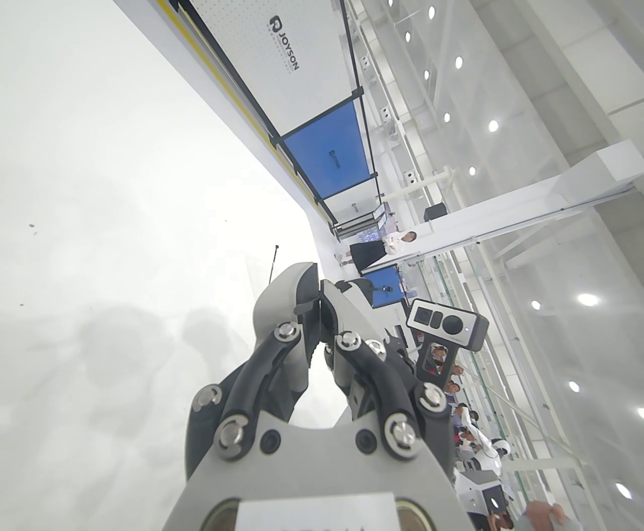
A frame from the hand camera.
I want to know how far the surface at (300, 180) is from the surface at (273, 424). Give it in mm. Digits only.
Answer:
3025
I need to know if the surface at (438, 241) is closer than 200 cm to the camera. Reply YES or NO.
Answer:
NO.
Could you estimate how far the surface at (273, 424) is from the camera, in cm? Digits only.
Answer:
6.6
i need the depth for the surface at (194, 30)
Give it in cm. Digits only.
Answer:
153.8
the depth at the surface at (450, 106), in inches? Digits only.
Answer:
136.2
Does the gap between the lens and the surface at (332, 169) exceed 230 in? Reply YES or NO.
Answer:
NO.
